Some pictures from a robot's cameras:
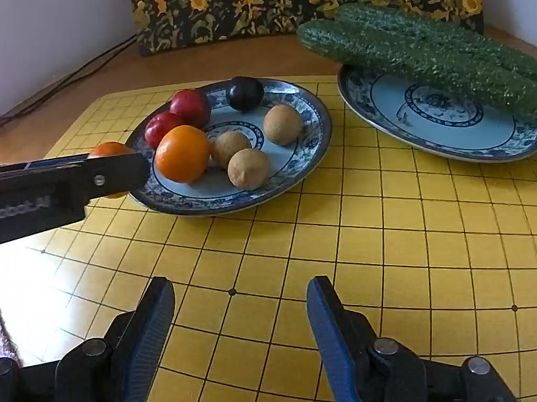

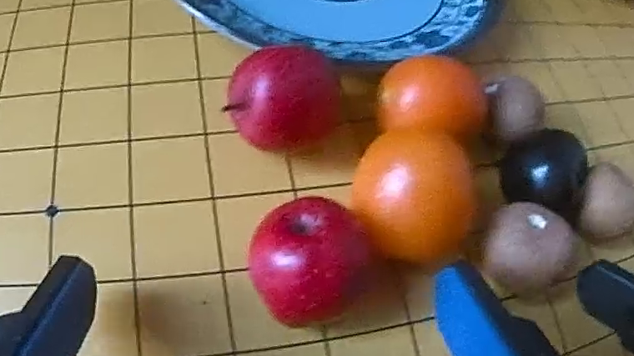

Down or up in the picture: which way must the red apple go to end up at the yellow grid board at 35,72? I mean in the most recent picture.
up

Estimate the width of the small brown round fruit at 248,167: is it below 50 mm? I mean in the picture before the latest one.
yes

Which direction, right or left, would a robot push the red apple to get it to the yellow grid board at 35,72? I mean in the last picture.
left

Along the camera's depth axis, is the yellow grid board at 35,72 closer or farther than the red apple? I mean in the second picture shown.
farther

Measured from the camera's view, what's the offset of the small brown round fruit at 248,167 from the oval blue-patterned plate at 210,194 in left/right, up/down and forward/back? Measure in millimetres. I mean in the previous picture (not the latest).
right: 23 mm, up: 14 mm and back: 19 mm

